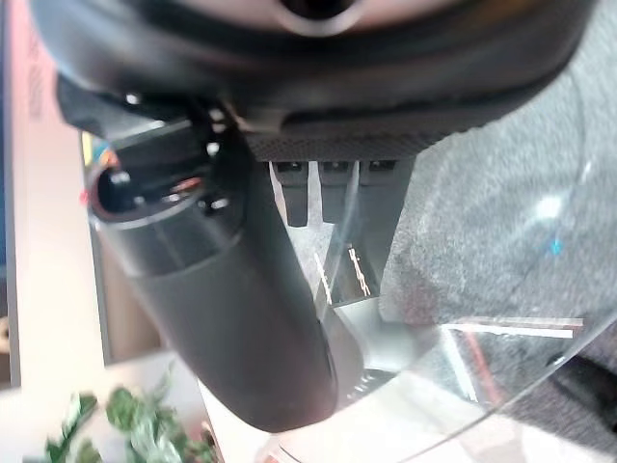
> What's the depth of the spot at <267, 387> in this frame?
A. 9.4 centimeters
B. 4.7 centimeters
A
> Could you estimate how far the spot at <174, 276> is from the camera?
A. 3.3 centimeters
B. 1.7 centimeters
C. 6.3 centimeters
C
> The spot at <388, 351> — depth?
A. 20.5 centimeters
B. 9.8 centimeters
A
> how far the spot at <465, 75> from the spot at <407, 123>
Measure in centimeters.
1.4 centimeters
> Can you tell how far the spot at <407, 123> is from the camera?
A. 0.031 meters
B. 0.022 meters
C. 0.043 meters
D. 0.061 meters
D
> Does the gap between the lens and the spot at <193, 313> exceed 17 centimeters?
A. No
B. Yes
A
